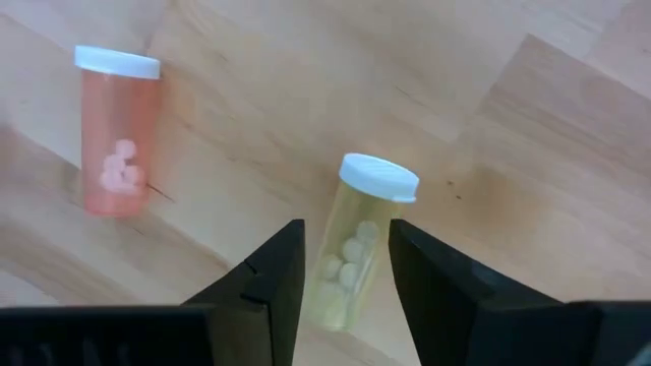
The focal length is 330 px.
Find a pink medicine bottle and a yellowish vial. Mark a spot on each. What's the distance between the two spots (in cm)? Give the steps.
Pink medicine bottle: pixel (120, 75), depth: about 11.4 cm
Yellowish vial: pixel (378, 184), depth: about 11.4 cm
Offset across the image: about 9.8 cm
Depth offset = 11.4 - 11.4 = 0.0 cm
Total distance = sqrt(offset across the image^2 + depth offset^2) = sqrt(9.8^2 + 0.0^2) = 9.8 cm
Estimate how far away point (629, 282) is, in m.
0.12
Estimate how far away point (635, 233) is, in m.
0.11
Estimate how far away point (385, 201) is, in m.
0.12
